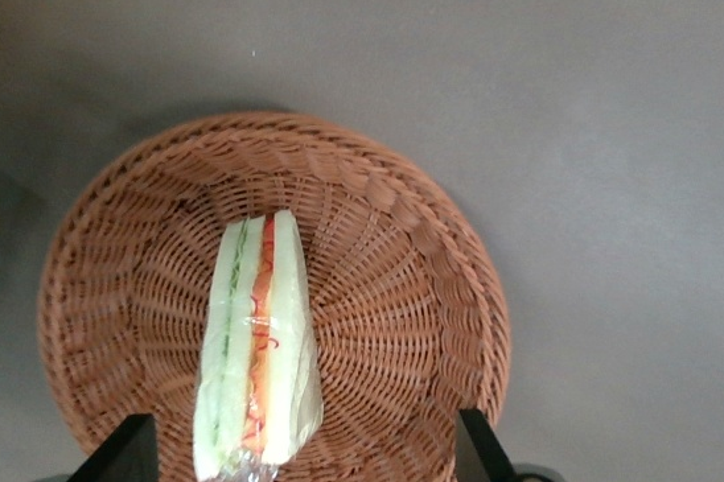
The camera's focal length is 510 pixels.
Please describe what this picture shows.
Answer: The picture shows a wrapped sandwich lying in a round, reddish-brown wicker basket on a plain grey surface, with dark gripper fingers at the lower edge.
how much further does the gripper need to advance to be level with the sandwich at (259, 345)
A rough figure will do.
Answer: 103 millimeters
My fingers need to get to the reddish-brown wicker basket at (400, 252). Left or right, up or down, forward or back, by how much each? A rough figure will do.
Answer: right: 28 millimeters, up: 19 millimeters, forward: 179 millimeters
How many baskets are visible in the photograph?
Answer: One basket
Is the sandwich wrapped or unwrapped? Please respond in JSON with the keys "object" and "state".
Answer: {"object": "sandwich", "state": "wrapped"}
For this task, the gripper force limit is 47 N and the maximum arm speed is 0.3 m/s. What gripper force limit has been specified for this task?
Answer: The specified gripper force limit is 47 N.
Figure out whether the sandwich at (259, 345) lies left or right of the hand.
Answer: left
